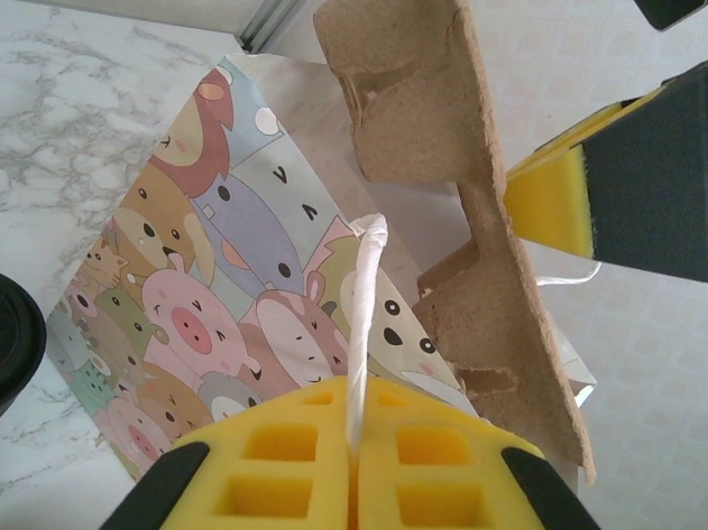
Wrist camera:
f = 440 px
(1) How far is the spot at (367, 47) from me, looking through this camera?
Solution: Maybe 12.2 centimeters.
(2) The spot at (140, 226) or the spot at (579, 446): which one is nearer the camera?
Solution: Closer: the spot at (579, 446)
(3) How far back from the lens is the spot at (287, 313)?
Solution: That's 17.0 centimeters.
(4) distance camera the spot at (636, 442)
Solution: About 60.1 centimeters from the camera.
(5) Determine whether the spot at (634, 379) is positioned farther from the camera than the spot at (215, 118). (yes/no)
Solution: Yes.
